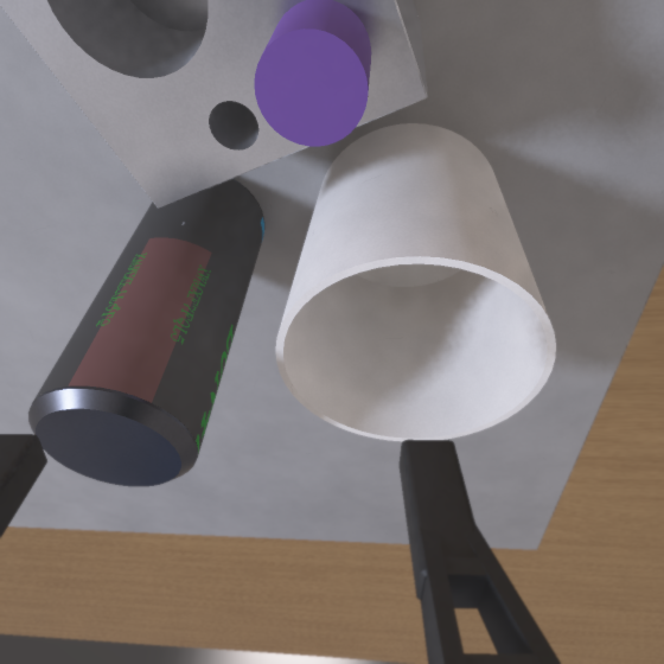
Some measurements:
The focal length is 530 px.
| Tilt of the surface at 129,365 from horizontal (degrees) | 90° |
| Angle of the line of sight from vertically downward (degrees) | 46° |
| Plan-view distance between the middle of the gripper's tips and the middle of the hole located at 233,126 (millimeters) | 22 mm |
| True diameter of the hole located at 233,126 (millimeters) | 15 mm |
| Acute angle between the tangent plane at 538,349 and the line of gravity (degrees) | 3° |
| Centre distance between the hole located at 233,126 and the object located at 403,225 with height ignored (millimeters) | 91 mm |
